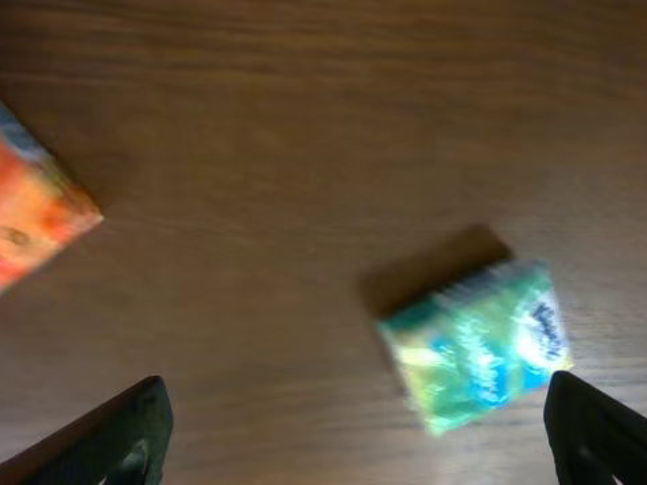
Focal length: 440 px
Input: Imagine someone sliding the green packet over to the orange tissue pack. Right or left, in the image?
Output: Left
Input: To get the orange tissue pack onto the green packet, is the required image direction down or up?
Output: Down
